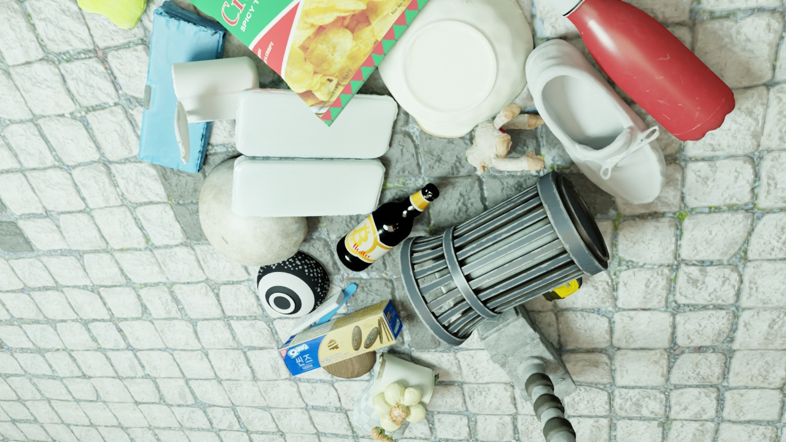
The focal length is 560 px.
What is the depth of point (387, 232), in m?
0.78
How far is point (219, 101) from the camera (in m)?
0.65
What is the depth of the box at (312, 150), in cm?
74.0
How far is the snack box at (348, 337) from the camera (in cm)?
94.4
